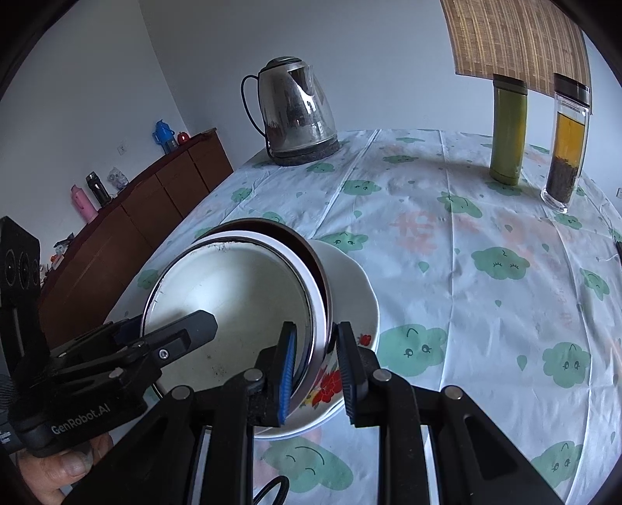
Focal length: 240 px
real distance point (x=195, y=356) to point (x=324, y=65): 181.8 cm
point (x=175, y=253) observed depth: 36.1 cm
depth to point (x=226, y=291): 15.3 cm
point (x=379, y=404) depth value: 6.8 cm
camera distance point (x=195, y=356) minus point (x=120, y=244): -120.8 cm
